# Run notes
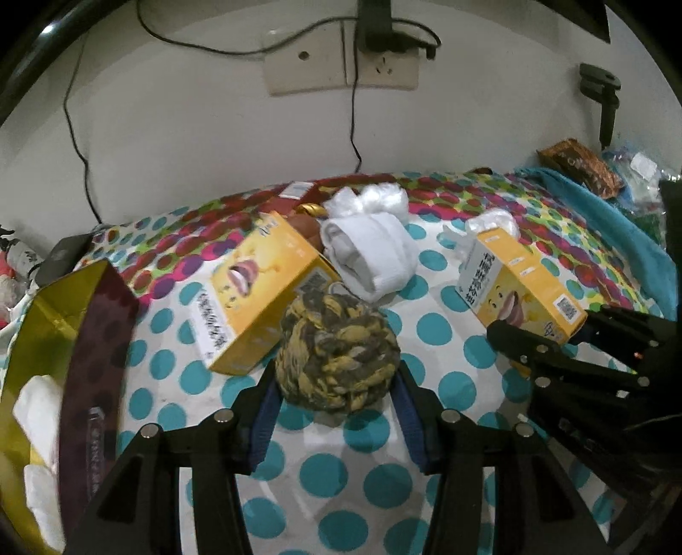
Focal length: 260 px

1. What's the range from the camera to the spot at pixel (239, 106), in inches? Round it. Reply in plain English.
The camera depth at the spot at pixel (239, 106) is 9 in.
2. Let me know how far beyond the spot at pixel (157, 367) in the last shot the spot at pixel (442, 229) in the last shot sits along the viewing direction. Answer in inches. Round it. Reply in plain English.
The extra depth of the spot at pixel (442, 229) in the last shot over the spot at pixel (157, 367) in the last shot is 3 in.
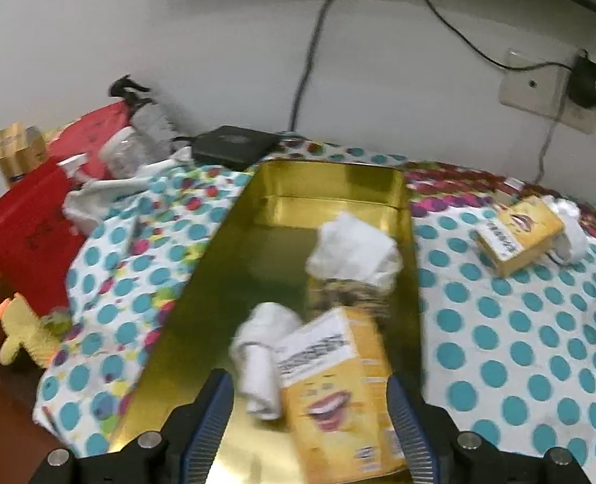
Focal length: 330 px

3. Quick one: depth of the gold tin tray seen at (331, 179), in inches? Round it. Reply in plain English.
The distance between the lens and the gold tin tray seen at (331, 179) is 14 in.
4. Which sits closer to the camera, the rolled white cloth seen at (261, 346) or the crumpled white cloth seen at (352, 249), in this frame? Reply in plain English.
Looking at the rolled white cloth seen at (261, 346) and the crumpled white cloth seen at (352, 249), the camera sits closer to the rolled white cloth.
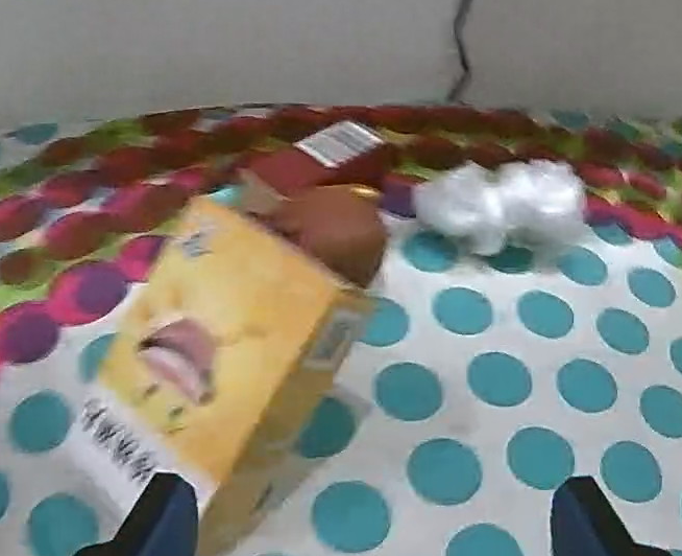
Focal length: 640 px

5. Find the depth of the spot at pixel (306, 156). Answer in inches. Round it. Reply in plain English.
In this image, the depth of the spot at pixel (306, 156) is roughly 10 in.
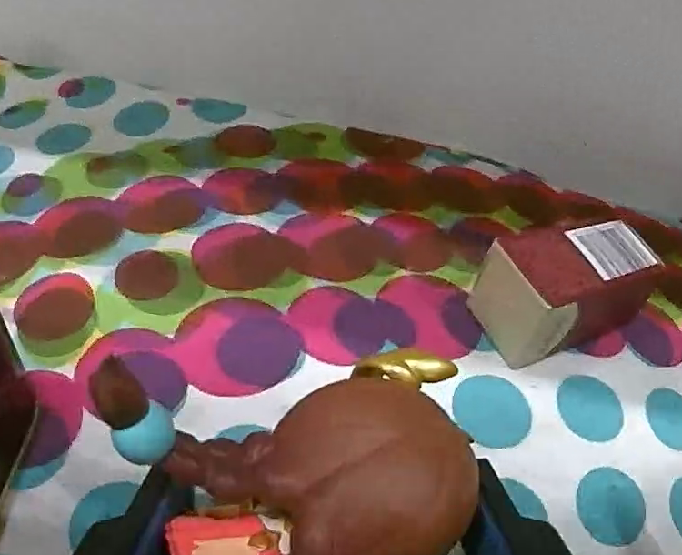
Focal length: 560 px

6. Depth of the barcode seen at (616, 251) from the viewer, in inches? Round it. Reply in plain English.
The barcode seen at (616, 251) is at a depth of 7 in.
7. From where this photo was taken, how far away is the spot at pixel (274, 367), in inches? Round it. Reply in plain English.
Measured from the camera, the spot at pixel (274, 367) is 6 in away.
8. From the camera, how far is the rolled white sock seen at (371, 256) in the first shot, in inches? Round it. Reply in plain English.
The camera is separated from the rolled white sock seen at (371, 256) in the first shot by 6 in.
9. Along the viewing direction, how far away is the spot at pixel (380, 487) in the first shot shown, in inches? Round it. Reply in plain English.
The spot at pixel (380, 487) in the first shot shown is at a depth of 4 in.
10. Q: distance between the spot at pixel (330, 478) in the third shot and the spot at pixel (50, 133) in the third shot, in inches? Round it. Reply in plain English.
The spot at pixel (330, 478) in the third shot and the spot at pixel (50, 133) in the third shot sit about 10 in from each other.
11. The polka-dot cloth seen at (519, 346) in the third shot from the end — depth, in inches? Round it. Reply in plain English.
By my estimate, the polka-dot cloth seen at (519, 346) in the third shot from the end is 9 in from the camera.
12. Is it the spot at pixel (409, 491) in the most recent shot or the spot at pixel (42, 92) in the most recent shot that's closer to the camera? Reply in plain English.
Between the spot at pixel (42, 92) in the most recent shot and the spot at pixel (409, 491) in the most recent shot, the nearer to the camera turns out to be the spot at pixel (409, 491) in the most recent shot.
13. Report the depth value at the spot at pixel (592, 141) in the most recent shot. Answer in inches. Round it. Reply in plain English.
The spot at pixel (592, 141) in the most recent shot lies at roughly 9 in from the camera.
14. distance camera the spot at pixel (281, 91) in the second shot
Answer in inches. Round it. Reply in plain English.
In camera coordinates, the spot at pixel (281, 91) in the second shot has a depth of 19 in.
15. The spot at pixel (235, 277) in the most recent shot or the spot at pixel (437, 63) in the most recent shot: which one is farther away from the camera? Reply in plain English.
Of the spot at pixel (235, 277) in the most recent shot and the spot at pixel (437, 63) in the most recent shot, the more remote from the camera is the spot at pixel (437, 63) in the most recent shot.
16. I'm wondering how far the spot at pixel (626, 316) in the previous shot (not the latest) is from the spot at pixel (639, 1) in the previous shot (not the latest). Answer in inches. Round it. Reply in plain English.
As the crow flies, the spot at pixel (639, 1) in the previous shot (not the latest) to the spot at pixel (626, 316) in the previous shot (not the latest) is 8 in.
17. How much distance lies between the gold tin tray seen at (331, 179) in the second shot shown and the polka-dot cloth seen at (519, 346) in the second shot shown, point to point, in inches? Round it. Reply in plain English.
A string stretched from the gold tin tray seen at (331, 179) in the second shot shown to the polka-dot cloth seen at (519, 346) in the second shot shown would measure 10 in.
